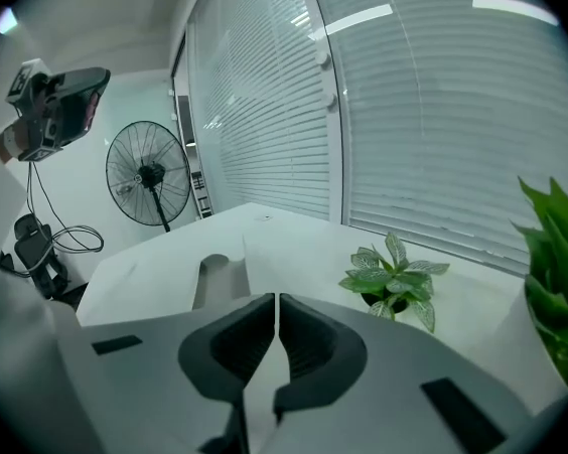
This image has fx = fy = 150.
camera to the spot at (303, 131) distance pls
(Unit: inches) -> about 14 in
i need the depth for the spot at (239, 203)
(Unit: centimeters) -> about 81 cm
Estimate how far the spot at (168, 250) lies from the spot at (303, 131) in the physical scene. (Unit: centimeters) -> about 48 cm
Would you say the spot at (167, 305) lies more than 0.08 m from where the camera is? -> yep
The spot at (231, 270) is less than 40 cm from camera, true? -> yep
